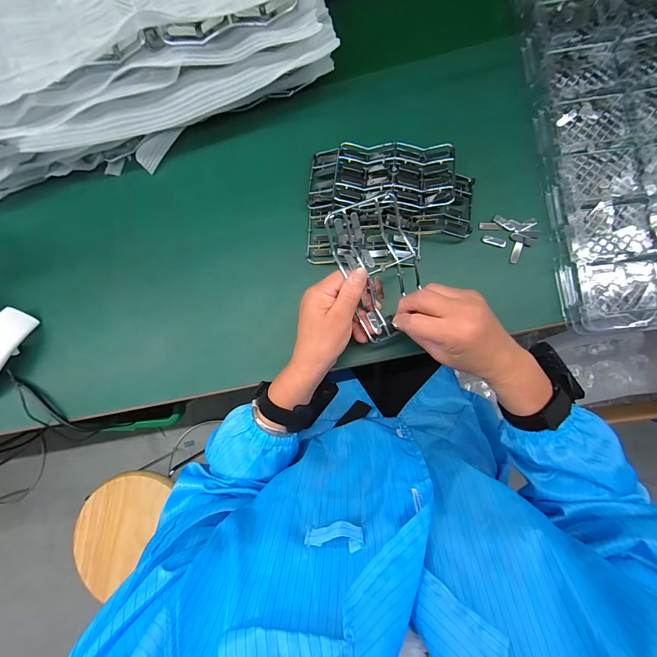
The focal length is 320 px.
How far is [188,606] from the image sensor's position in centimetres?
19.5

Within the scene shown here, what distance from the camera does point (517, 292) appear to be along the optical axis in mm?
416

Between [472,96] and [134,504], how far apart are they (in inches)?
40.94

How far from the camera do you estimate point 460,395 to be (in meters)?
0.623

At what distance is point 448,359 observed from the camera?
1.043 feet

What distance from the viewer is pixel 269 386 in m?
0.370

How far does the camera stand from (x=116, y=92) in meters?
0.379

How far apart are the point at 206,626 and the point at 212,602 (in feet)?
0.043

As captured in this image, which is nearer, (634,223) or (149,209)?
(634,223)

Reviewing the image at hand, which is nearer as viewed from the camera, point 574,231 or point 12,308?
point 574,231

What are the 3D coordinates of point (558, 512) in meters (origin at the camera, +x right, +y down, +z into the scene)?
(0.228, 0.183, 0.316)

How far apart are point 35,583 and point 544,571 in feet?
6.261

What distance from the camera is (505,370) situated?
32.4 cm

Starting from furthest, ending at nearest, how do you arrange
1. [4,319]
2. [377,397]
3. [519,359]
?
[377,397], [4,319], [519,359]

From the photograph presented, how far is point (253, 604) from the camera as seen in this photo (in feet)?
0.621

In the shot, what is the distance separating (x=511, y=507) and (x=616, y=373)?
34.54 inches

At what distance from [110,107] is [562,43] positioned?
0.581 meters

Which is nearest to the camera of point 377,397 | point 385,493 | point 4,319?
point 385,493

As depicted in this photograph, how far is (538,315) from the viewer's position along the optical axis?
412 millimetres

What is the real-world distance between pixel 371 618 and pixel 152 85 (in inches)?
21.78

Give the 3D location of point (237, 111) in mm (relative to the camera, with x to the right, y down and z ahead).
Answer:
(-131, -313, 458)

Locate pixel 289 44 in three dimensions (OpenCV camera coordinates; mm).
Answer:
(-45, -331, 368)

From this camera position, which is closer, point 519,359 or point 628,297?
point 519,359
